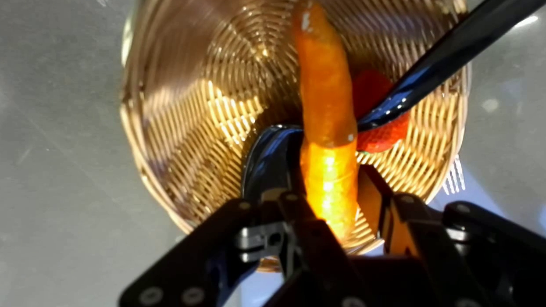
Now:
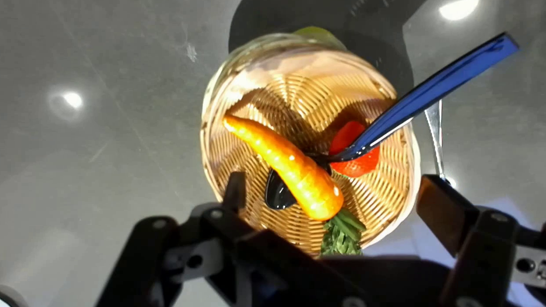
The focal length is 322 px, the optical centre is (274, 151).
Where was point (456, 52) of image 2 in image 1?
out of view
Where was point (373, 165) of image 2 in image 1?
[403, 132]
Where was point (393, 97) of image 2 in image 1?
[461, 9]
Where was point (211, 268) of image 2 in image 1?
on the gripper
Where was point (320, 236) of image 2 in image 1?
hidden
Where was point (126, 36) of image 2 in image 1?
out of view
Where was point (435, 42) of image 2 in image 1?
out of view
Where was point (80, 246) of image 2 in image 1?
out of view
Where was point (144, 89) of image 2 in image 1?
[32, 58]
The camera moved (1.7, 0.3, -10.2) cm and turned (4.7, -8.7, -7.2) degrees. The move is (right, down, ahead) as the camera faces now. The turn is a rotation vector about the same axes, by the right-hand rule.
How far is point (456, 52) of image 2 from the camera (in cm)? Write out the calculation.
In image 1: out of view, so can't triangulate
Depth by eye ≈ 32.2 cm
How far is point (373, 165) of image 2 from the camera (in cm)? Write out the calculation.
In image 1: (403, 132)
Lens distortion: small
With the camera's turn undone = (403, 132) rotated by (-4.7, 8.7, 7.2) degrees = (464, 179)
Parallax in x = 464 - 373 = 91 px
Pixels from centre = 464 - 274 = 190 px
Depth = (focal length * move right - pixels from centre * move ahead) / parallax = (322 * 1.7 - 190 * (-10.2)) / 91 = (547.4 - (-1938)) / 91 = 2485.4 / 91 = 27.3 cm
